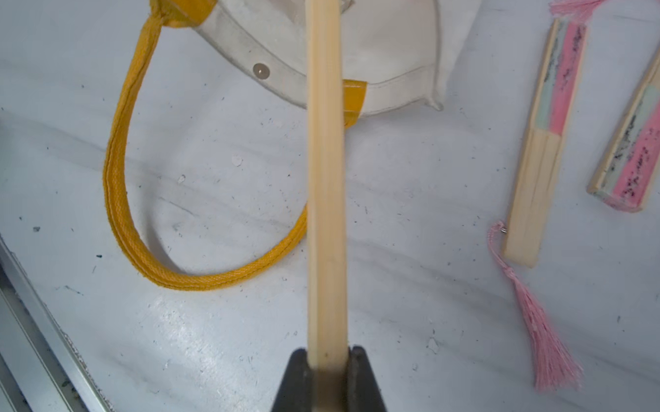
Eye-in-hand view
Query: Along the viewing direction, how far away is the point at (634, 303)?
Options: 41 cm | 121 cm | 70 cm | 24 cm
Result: 24 cm
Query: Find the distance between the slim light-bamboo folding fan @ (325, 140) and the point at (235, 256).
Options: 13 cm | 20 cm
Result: 20 cm
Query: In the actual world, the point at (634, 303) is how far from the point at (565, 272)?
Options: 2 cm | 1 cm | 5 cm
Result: 5 cm
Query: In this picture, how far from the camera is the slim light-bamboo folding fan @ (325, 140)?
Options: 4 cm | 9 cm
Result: 9 cm
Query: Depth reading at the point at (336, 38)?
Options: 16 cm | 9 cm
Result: 9 cm
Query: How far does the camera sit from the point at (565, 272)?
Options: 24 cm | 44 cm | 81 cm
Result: 24 cm
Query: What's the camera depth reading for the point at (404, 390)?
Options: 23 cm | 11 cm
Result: 23 cm
